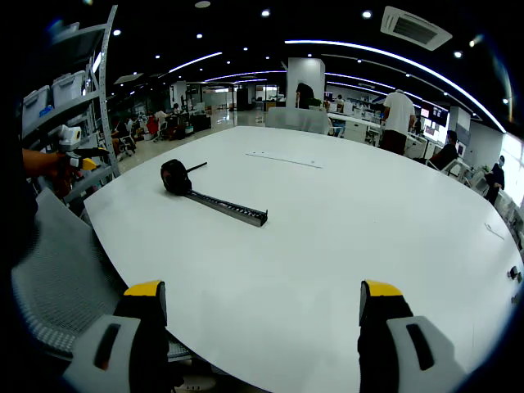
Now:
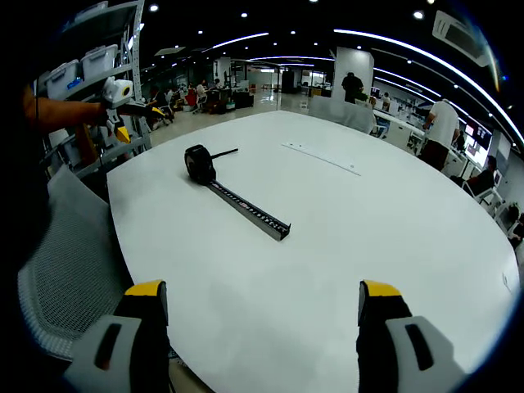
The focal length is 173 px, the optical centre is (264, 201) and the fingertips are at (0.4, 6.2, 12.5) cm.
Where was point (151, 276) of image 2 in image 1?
[148, 278]
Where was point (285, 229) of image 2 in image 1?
[263, 216]
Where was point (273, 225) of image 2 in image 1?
[252, 215]
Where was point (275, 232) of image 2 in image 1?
[254, 221]
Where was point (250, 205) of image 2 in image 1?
[228, 204]
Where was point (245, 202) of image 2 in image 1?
[223, 202]
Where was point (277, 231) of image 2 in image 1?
[256, 219]
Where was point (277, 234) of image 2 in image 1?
[256, 222]
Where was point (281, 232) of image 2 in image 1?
[260, 219]
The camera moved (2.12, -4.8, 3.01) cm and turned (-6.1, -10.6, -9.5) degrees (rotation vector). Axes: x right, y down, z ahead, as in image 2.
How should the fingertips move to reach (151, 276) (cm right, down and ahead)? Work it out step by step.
Match in image 1: (148, 278)
Lens distortion: too large to triangulate
Depth by eye: about 21.3 cm
Right of the camera: about -17.8 cm
Down from the camera: about 11.8 cm
From the fingertips = (right, down, depth) - fingertips = (-17.8, 11.8, 21.3) - (0.4, 6.2, 12.5) = (-18.2, 5.6, 8.8) cm
Between the fingers? no
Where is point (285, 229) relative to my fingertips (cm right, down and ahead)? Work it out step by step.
Match in image 1: (263, 216)
Lens distortion: small
Without the rotation = (263, 216) rotated by (6.1, 10.6, 9.5) degrees = (294, 200)
Disparity in y = 200 - 229 = -29 px
Pixels from centre = 200 - 201 = -1 px
Depth = (focal length * move down - pixels from centre * move ahead) / disparity = (173 * (-4.8) - (-1) * 3.01) / (-29) = (-830.4 - (-3.01)) / (-29) = -827.39 / (-29) = 28.5 cm
Right of the camera = (x - centre x) * depth / focal length = (285 - 264) * 28.5 / 173 = 3.5 cm
Down from the camera = (y - centre y) * depth / focal length = (229 - 201) * 28.5 / 173 = 4.6 cm
From the fingertips = (right, down, depth) - fingertips = (3.5, 4.6, 28.5) - (0.4, 6.2, 12.5) = (3.1, -1.6, 16.0) cm
Between the fingers? no
